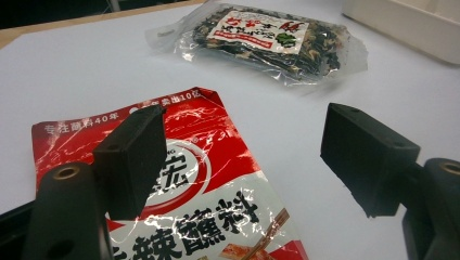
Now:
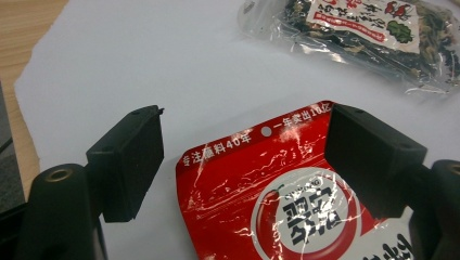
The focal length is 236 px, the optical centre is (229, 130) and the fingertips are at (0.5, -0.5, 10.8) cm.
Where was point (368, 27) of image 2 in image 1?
[259, 38]
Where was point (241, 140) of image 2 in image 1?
[109, 117]
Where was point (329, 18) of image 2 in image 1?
[226, 34]
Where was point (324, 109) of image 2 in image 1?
[195, 95]
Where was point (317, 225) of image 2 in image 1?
[163, 185]
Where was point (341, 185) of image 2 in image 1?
[195, 153]
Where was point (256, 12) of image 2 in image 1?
[172, 36]
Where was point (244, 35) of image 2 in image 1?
[156, 51]
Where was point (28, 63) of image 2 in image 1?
out of view
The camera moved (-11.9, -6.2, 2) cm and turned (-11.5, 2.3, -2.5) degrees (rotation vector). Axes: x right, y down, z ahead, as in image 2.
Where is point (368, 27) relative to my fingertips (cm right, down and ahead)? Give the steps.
Same point in image 1: (259, 38)
Lens distortion: small
With the camera's turn undone = (259, 38) rotated by (11.5, -2.3, 2.5) degrees = (258, -20)
Parallax in x = 258 − 368 = -110 px
Pixels from centre = 258 − 229 = 29 px
Depth = (focal length × move right − pixels from centre × move ahead) ÷ parallax = (236 × (-11.9) − 29 × 2) ÷ (-110) = (-2808.4 − 58) ÷ (-110) = -2866.4 ÷ (-110) = 26.1 cm
Right of the camera ≈ 15.5 cm
Down from the camera ≈ -11.5 cm
From the fingertips = (right, down, depth) − fingertips = (15.5, -11.5, 26.1) − (0.5, -0.5, 10.8) = (15.0, -11.0, 15.3) cm
Would the fingertips close on that exact spot? no
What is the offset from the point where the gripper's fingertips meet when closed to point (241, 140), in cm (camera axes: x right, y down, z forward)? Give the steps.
Same point in image 1: (109, 117)
Lens distortion: small
With the camera's turn undone = (109, 117) rotated by (11.5, -2.3, 2.5) degrees = (94, 62)
Parallax in x = 94 − 241 = -147 px
Pixels from centre = 94 − 229 = -135 px
Depth = (focal length × move right − pixels from centre × move ahead) ÷ parallax = (236 × (-11.9) − (-135) × 2) ÷ (-147) = (-2808.4 − (-270)) ÷ (-147) = -2538.4 ÷ (-147) = 17.3 cm
Right of the camera = (x − centre x) × depth ÷ focal length = (241 − 229) × 17.3 ÷ 236 = 0.9 cm
Down from the camera = (y − centre y) × depth ÷ focal length = (140 − 130) × 17.3 ÷ 236 = 0.7 cm
From the fingertips = (right, down, depth) − fingertips = (0.9, 0.7, 17.3) − (0.5, -0.5, 10.8) = (0.4, 1.2, 6.5) cm
Would the fingertips close on that exact spot? no
